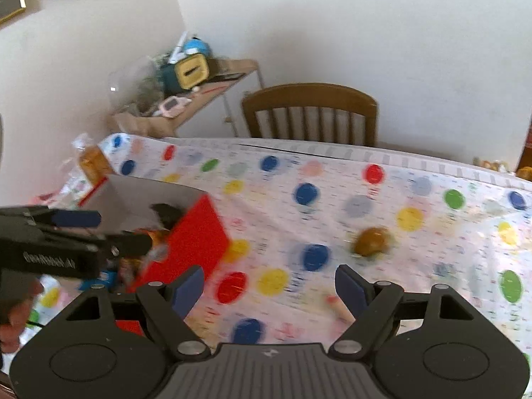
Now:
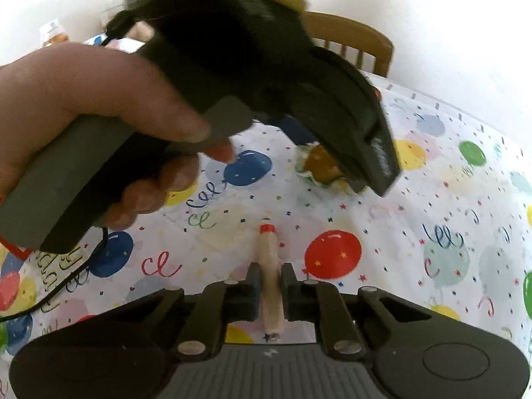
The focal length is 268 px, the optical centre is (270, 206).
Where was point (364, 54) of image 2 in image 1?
[354, 115]
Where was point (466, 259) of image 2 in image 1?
[457, 279]
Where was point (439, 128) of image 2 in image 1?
[428, 186]
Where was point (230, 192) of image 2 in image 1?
[310, 276]
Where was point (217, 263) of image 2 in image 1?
[322, 321]
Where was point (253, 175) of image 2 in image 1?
[320, 262]
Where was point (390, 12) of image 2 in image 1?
[363, 59]
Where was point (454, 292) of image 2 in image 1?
hidden
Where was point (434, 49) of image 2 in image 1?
[408, 83]
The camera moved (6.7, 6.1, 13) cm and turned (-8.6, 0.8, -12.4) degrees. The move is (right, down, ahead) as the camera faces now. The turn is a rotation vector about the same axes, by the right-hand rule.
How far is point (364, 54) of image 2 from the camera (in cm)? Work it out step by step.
Match in image 1: (354, 115)
Lens distortion: too large to triangulate
Depth by eye ≈ 58.4 cm
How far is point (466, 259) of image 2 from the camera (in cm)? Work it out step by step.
Match in image 1: (457, 279)
Lens distortion: too large to triangulate
Depth by eye ≈ 16.4 cm
